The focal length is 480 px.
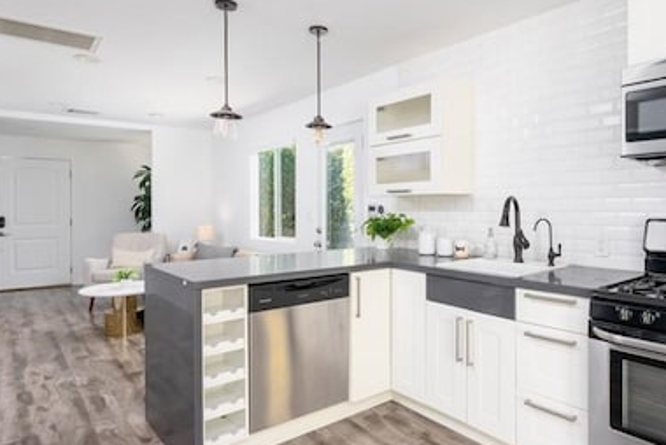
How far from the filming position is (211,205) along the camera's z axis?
776 centimetres

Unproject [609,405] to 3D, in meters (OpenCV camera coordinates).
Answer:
(1.13, 0.74, 1.87)

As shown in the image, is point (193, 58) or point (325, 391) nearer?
point (325, 391)

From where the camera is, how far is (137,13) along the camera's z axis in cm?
305

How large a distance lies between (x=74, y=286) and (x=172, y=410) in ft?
21.3

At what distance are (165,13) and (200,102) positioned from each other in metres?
2.63

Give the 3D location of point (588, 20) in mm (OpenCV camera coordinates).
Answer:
(1442, -1143, 2480)

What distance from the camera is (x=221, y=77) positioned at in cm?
455

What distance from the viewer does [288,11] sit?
9.57ft

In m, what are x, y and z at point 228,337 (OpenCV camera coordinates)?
(-0.51, 0.57, 2.58)

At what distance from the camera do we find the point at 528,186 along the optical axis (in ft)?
9.50

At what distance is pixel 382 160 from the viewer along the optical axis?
12.0ft

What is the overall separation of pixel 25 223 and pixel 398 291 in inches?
281

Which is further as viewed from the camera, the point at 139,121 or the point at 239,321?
the point at 139,121

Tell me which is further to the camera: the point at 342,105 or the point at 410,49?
the point at 342,105

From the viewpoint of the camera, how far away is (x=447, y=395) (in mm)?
2716

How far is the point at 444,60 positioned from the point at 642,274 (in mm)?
2062

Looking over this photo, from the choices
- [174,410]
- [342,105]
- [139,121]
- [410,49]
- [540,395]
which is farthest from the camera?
[139,121]

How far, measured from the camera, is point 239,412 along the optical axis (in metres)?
2.60

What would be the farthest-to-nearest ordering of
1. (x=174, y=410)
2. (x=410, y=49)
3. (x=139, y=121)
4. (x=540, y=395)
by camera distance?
(x=139, y=121) → (x=410, y=49) → (x=174, y=410) → (x=540, y=395)

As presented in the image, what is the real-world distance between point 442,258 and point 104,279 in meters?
4.95

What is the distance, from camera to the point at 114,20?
3184 millimetres

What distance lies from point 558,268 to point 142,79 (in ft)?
13.1
